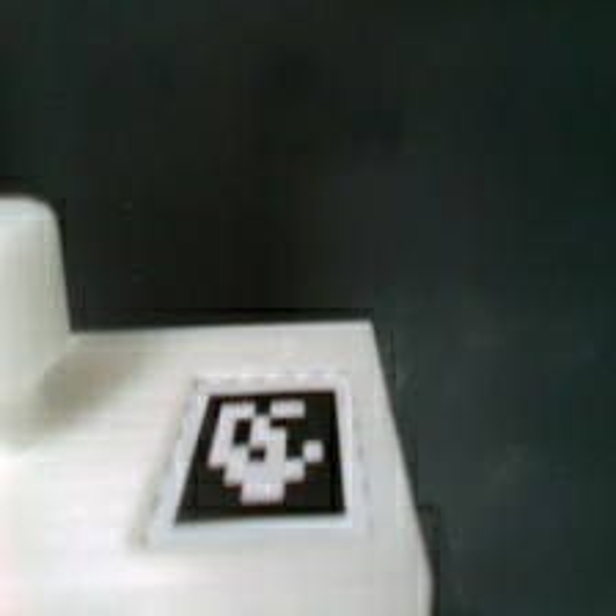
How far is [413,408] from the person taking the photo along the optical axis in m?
0.144

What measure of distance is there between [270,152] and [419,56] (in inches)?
1.75

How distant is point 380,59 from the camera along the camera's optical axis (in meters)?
0.121

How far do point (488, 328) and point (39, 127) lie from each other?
0.138 metres

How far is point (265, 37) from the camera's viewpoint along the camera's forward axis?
11.9cm

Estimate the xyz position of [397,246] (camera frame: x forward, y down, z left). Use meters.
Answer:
(0.132, -0.010, -0.026)

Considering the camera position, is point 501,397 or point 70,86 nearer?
point 70,86

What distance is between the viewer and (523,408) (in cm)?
14.4

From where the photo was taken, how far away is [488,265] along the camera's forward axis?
13.4 centimetres

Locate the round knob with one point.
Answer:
[23, 281]

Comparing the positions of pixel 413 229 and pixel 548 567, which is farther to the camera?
pixel 548 567

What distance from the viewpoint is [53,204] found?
0.419 feet

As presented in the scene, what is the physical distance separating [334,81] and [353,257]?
0.030 metres

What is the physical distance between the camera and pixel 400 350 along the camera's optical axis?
0.457ft

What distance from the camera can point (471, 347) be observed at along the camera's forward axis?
139 mm

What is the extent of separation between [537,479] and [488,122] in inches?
2.88

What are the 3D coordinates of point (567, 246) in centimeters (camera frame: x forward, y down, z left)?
(13.3, -1.0, -7.8)

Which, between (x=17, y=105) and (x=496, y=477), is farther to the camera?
(x=496, y=477)
